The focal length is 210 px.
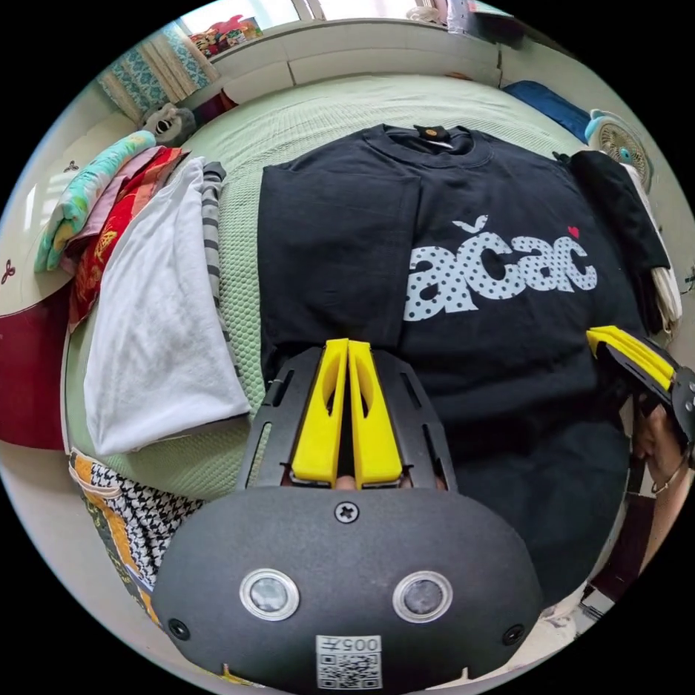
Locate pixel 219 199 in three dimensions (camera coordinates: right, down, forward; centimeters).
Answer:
(-20.3, -23.5, 24.5)

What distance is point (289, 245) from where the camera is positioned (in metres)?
0.200

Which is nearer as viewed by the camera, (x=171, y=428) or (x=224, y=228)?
(x=171, y=428)

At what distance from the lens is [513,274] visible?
0.160 m

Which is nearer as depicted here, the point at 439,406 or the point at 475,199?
the point at 439,406

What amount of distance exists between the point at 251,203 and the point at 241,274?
0.118 meters

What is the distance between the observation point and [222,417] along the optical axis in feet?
0.521

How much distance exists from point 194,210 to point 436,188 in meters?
0.281

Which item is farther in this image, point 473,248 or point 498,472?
point 473,248

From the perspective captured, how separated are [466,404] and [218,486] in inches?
11.04

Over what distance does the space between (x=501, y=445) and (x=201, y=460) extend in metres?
0.315

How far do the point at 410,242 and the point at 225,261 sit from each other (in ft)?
0.676

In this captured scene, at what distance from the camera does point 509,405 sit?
0.465ft

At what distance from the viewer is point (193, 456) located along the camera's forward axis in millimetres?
185

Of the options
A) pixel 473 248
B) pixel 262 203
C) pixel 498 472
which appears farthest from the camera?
pixel 262 203

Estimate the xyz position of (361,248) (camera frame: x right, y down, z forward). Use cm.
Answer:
(1.3, -9.7, 19.0)

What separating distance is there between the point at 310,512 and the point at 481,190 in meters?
0.332

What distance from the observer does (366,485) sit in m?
0.060

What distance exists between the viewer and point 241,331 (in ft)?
0.642

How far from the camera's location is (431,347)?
16.3cm

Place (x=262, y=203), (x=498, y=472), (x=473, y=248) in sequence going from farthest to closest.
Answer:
(x=262, y=203), (x=473, y=248), (x=498, y=472)

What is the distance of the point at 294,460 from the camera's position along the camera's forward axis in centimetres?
6.3

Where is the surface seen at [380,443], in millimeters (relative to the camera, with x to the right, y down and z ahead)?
(12, 34, 69)
